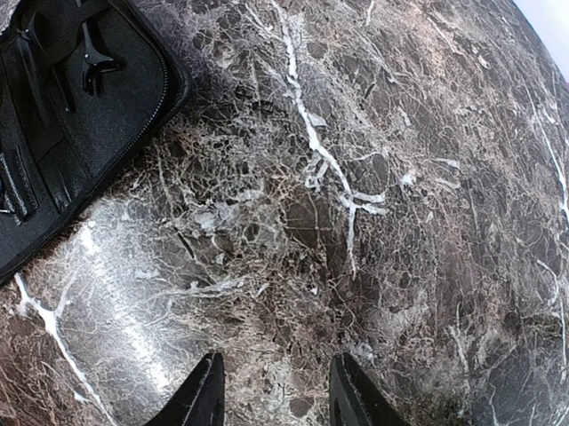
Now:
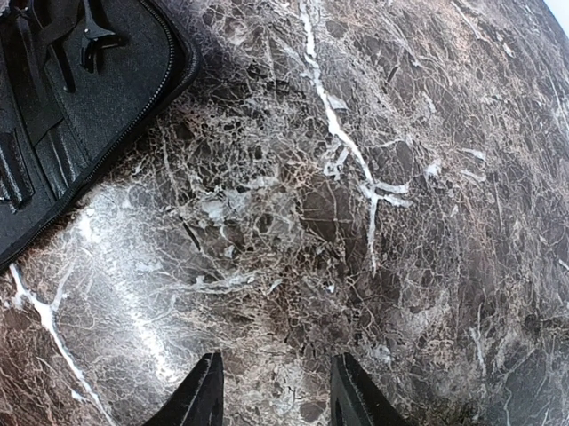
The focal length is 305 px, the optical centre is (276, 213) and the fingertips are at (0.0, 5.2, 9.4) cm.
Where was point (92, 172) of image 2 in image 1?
[94, 187]
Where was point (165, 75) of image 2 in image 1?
[160, 100]
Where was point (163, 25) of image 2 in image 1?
[157, 52]
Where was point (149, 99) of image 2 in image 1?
[146, 122]
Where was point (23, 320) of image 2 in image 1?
[28, 327]
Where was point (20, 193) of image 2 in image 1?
[24, 207]
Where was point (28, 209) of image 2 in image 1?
[32, 222]
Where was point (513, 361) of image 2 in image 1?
[495, 357]
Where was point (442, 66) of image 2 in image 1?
[417, 81]
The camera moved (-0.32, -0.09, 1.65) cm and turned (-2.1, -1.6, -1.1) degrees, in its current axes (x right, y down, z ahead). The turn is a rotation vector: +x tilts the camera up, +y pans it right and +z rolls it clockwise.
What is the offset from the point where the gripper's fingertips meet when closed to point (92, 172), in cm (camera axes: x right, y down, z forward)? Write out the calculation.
Same point in image 1: (94, 187)
Lens distortion: significant, but it mostly cancels in the depth
Corrected for the turn = (94, 187) rotated by (2.1, 1.6, 1.1) degrees = (105, 173)
Parallax in x = 105 - 92 = 13 px
Pixels from centre = 105 - 276 = -171 px
Depth = (focal length * move right - pixels from centre * move ahead) / parallax = (305 * (-0.32) - (-171) * 1.65) / 13 = (-97.6 - (-282.15)) / 13 = 184.55 / 13 = 14.2 cm
Right of the camera ≈ -9.8 cm
Down from the camera ≈ -2.2 cm
Offset = (right, down, depth) - fingertips = (-9.8, -2.2, 14.2) - (0.0, 5.2, 9.4) = (-9.8, -7.4, 4.8) cm
Would closing now pinch that exact spot? no
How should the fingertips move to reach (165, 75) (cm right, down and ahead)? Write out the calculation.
Same point in image 1: (160, 100)
Lens distortion: too large to triangulate
Depth by eye ≈ 12.2 cm
Right of the camera ≈ -5.0 cm
Down from the camera ≈ -6.2 cm
Offset = (right, down, depth) - fingertips = (-5.0, -6.2, 12.2) - (0.0, 5.2, 9.4) = (-5.0, -11.4, 2.8) cm
Would closing now pinch that exact spot? no
